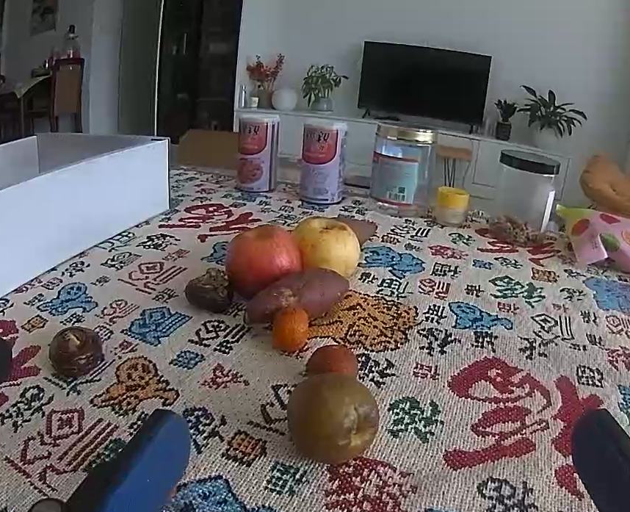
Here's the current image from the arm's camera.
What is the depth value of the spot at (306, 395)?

It's 0.220 meters away.

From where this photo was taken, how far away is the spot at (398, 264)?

About 0.479 meters.

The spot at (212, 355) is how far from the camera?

0.310 meters from the camera.

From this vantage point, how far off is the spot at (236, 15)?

Around 3.062 meters.

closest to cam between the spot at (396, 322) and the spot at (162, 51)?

It looks like the spot at (396, 322) is nearer.

